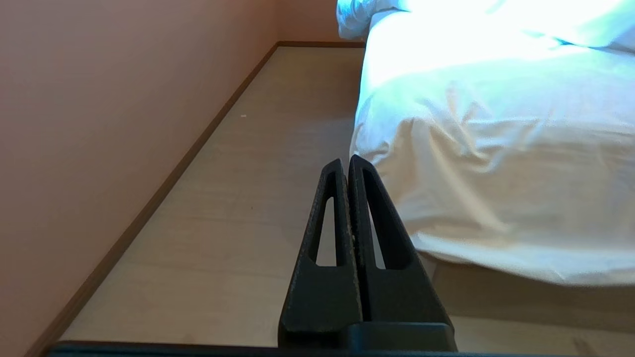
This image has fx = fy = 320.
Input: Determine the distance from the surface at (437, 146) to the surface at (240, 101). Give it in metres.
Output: Approximately 1.448 m
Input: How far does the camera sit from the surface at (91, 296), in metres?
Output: Approximately 0.851 m
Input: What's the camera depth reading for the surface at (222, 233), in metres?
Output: Approximately 1.018 m
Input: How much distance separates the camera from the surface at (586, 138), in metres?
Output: Approximately 0.436 m
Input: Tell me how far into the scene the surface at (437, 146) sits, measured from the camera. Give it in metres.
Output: Approximately 0.470 m
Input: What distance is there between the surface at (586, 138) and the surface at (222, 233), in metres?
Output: Approximately 0.913 m
